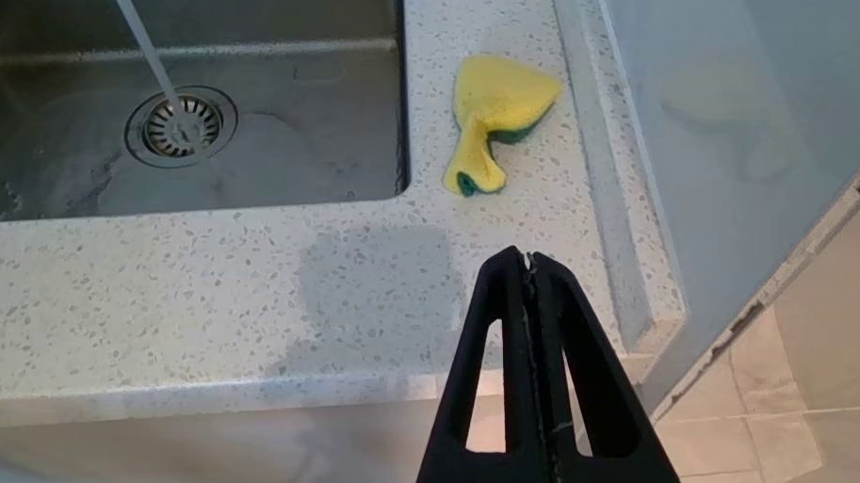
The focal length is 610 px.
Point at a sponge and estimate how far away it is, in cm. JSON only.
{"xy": [506, 93], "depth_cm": 32.2}
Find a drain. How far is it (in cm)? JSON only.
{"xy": [167, 136], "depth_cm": 61.2}
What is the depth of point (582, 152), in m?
0.349
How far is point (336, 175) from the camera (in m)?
0.586
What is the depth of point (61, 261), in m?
0.314
